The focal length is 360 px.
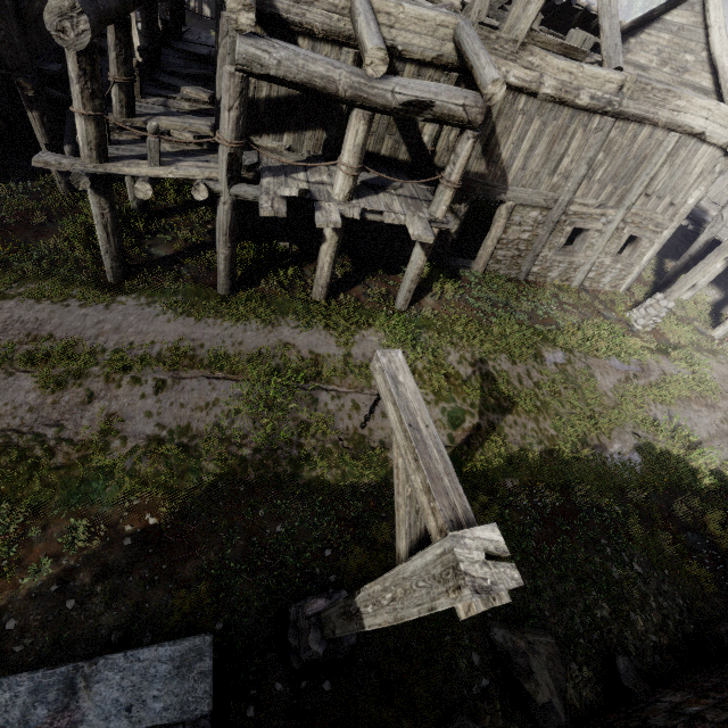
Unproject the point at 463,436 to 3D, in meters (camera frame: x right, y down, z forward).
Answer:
(2.16, 1.57, 7.91)

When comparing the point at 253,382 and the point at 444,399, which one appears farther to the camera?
the point at 444,399

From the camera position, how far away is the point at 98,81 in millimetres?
5980

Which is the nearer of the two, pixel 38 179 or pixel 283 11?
pixel 283 11

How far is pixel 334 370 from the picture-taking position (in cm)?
816

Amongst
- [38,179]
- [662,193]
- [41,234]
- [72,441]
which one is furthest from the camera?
[662,193]

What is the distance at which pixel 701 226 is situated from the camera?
16047 mm

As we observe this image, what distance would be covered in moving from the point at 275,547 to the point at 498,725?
13.2ft

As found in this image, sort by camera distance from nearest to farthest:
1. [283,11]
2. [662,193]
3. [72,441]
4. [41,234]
[72,441]
[283,11]
[41,234]
[662,193]

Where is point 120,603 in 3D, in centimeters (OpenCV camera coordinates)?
(-334, 327, 498)

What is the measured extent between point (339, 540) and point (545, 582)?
3859 millimetres

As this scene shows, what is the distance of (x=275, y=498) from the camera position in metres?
6.30

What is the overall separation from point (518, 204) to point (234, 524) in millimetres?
11320

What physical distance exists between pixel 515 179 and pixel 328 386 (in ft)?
26.8

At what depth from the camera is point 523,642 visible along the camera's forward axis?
18.6 ft

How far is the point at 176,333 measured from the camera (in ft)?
25.1

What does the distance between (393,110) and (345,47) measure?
2428 millimetres

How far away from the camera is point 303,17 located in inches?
283

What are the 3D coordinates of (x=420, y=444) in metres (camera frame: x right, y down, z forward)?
(0.33, 0.47, 2.14)

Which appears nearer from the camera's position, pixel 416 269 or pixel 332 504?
pixel 332 504

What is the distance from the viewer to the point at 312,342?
846cm

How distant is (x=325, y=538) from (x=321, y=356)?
3.73m

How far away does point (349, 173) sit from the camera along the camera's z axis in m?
7.37
